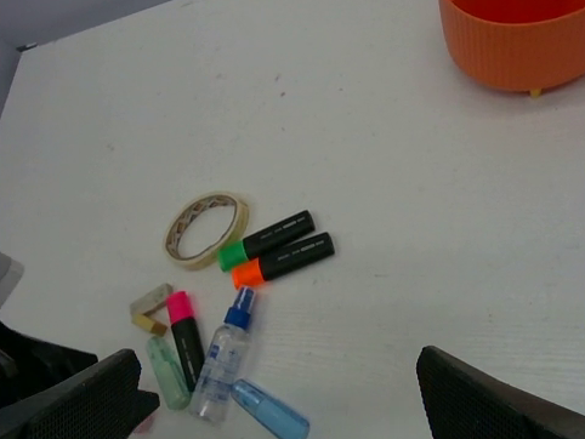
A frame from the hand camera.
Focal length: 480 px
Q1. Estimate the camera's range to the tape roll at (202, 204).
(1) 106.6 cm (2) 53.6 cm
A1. 2

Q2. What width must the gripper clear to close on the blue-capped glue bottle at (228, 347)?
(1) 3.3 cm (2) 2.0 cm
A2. 1

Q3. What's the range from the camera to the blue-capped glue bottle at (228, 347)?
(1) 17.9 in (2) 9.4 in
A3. 1

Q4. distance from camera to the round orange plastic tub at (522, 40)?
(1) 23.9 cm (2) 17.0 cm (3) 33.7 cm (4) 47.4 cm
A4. 3

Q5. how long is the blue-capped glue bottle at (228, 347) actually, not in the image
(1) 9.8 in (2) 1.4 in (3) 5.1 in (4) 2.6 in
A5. 3

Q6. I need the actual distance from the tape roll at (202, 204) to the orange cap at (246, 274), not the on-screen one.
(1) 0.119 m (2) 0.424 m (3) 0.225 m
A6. 1

